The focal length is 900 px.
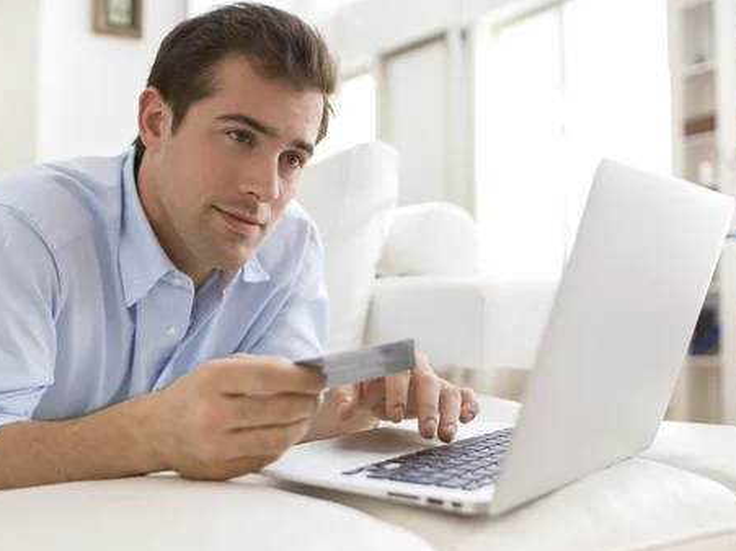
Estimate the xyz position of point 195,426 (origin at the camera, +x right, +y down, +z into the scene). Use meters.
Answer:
(-0.13, 0.12, 0.69)

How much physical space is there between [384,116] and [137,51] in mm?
2170

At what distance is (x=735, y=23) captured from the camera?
4.43 metres

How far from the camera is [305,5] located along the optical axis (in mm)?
4902

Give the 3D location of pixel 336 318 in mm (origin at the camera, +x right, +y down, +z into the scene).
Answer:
(-68, 95, 1984)

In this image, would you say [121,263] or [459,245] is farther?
[459,245]

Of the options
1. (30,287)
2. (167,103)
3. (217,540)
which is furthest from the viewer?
(167,103)

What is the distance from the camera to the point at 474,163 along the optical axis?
513cm

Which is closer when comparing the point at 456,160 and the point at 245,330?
the point at 245,330

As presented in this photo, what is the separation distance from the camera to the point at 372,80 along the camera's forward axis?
5737mm

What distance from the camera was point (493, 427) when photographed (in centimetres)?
104

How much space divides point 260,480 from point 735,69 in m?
4.21

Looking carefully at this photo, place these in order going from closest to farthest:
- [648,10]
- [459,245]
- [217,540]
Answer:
[217,540] → [459,245] → [648,10]

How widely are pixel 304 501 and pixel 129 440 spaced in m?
0.17

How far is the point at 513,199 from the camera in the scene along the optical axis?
5017 mm

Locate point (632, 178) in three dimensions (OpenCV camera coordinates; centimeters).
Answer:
(19, -7, 67)

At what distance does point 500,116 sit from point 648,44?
2.95 ft

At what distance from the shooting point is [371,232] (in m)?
2.04

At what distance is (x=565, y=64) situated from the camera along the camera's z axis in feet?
15.3

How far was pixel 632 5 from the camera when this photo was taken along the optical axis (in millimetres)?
4619

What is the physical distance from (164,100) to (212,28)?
125 mm

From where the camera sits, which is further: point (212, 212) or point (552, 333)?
point (212, 212)

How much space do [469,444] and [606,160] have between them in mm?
376
